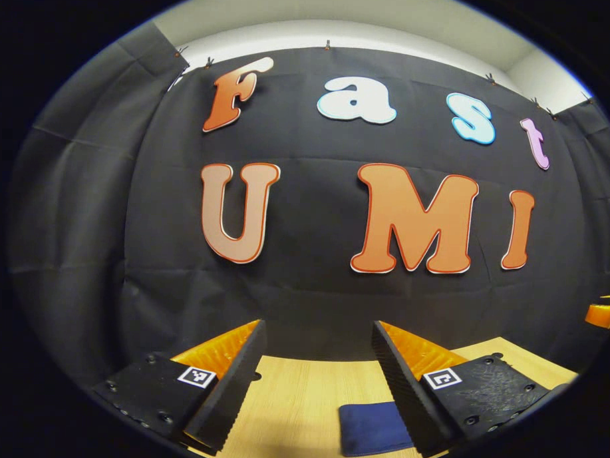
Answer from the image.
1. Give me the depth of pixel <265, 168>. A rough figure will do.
58 cm or so.
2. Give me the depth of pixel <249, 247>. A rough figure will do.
57 cm or so.
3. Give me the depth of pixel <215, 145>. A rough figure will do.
62 cm or so.
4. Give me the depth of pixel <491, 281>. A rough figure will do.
46 cm or so.
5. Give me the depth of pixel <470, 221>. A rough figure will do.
48 cm or so.
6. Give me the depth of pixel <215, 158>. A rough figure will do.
61 cm or so.
